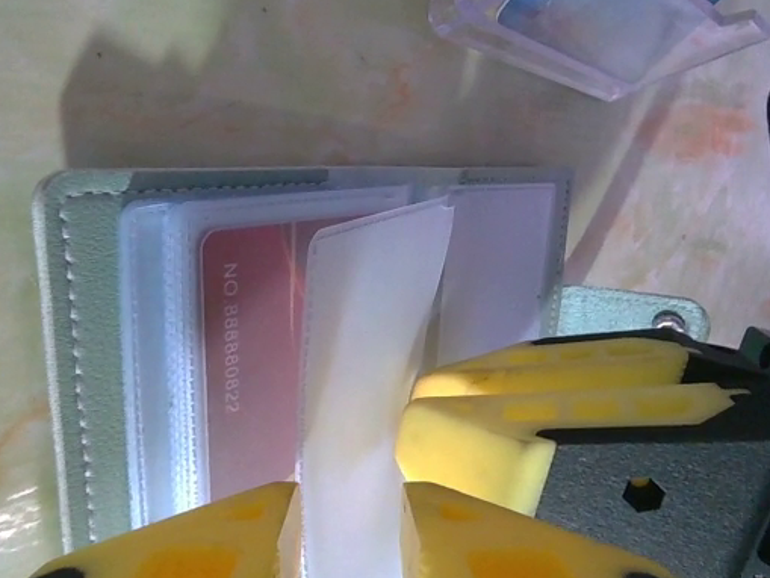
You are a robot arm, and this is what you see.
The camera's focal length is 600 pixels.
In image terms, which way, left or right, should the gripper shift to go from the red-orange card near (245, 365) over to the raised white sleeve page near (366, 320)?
right
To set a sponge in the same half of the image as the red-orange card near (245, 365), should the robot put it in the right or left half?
left
